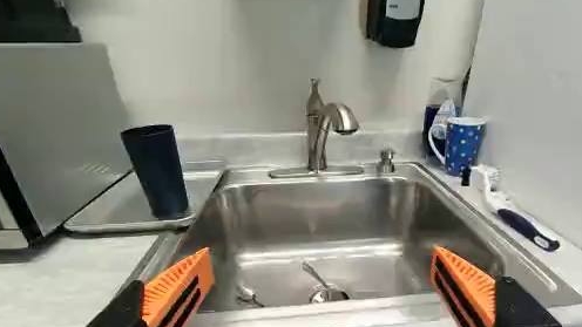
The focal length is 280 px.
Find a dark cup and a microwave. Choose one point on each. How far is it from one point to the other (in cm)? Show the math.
Dark cup: pixel (150, 145), depth ~ 49.6 cm
Microwave: pixel (31, 118), depth ~ 42.5 cm
Difference across the image ~ 15.1 cm
Depth difference = 49.6 - 42.5 = 7.1 cm
Straight-line distance = sqrt(difference across the image**2 + depth difference**2) = sqrt(15.1**2 + 7.1**2) = 16.7 cm
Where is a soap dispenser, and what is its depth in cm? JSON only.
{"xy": [312, 127], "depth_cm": 70.1}
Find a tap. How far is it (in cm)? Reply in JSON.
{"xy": [336, 116], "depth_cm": 52.6}
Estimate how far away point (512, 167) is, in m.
0.612
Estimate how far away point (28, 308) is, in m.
0.360
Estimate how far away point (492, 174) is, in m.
0.634
